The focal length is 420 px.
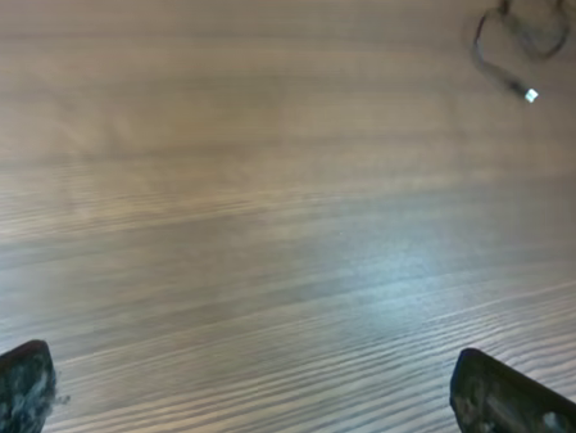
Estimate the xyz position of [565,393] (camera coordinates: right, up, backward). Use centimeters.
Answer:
(26.9, -17.3, -42.1)

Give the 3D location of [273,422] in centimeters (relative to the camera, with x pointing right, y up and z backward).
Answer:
(-1.0, -14.8, -29.9)

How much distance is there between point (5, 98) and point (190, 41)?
14.2 centimetres

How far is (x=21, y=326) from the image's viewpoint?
0.805 ft

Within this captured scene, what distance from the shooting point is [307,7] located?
1.261 ft

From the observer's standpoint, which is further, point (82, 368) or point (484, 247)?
point (484, 247)

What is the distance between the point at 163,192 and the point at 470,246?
28.9 centimetres

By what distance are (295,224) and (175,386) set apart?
0.489 ft

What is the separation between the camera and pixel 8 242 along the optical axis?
0.251 meters

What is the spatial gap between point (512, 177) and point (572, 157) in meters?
0.106

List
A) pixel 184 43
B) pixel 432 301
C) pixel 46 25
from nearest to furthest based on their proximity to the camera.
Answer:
pixel 46 25 → pixel 184 43 → pixel 432 301

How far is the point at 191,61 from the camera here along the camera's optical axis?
32.7cm

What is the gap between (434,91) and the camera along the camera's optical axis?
0.428m

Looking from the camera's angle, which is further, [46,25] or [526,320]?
[526,320]

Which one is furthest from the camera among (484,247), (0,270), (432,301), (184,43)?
(484,247)

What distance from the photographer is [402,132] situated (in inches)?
15.75

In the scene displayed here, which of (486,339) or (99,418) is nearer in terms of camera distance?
(99,418)

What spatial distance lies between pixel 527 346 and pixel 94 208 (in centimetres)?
40.9

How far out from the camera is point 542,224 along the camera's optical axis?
45.4 cm

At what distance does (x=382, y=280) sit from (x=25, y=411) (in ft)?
1.017

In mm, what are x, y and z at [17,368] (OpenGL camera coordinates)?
(-53, -29, -77)

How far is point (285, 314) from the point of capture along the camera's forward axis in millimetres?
318

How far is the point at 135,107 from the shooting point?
30.1 centimetres
